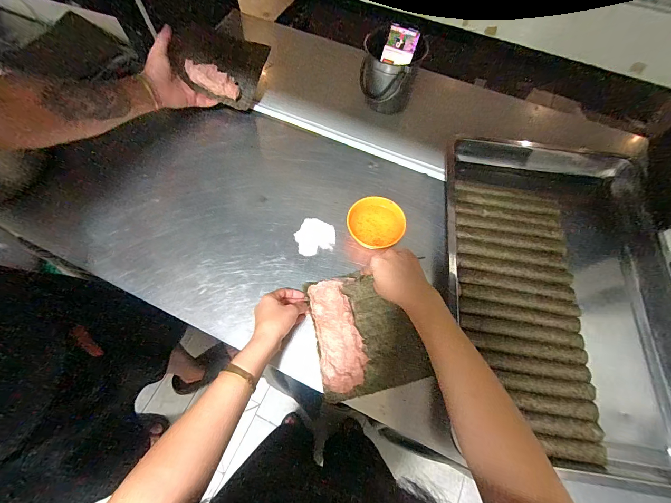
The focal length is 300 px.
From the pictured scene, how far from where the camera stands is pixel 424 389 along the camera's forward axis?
47.4 centimetres

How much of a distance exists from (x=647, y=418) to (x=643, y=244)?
30.3 centimetres

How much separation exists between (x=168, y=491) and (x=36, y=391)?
1.306 ft

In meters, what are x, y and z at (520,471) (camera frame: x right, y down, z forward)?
(0.154, 0.184, 0.253)

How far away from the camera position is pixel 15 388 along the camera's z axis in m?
0.457

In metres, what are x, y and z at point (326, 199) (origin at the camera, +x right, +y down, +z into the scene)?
(-0.018, -0.107, 0.625)

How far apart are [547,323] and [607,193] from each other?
0.357 m

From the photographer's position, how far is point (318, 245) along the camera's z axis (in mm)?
581

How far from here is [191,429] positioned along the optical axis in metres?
0.312

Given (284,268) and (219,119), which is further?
(219,119)

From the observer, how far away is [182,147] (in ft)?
2.189

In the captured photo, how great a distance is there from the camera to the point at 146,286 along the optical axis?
0.534 meters

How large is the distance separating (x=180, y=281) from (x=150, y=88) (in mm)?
404

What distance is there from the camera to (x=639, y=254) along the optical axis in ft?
1.873

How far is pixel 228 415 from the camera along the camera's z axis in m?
0.338

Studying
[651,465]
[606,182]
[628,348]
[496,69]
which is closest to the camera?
[651,465]

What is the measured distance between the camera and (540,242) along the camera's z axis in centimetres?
57.6

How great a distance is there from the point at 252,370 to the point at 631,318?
0.665 m

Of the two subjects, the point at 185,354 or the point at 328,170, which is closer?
the point at 328,170

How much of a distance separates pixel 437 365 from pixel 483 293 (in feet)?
0.790

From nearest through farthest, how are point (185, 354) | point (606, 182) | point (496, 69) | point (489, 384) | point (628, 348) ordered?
point (489, 384) < point (628, 348) < point (606, 182) < point (496, 69) < point (185, 354)

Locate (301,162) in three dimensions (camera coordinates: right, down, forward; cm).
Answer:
(-7.4, -19.5, 66.3)

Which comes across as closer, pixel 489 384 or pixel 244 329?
pixel 489 384
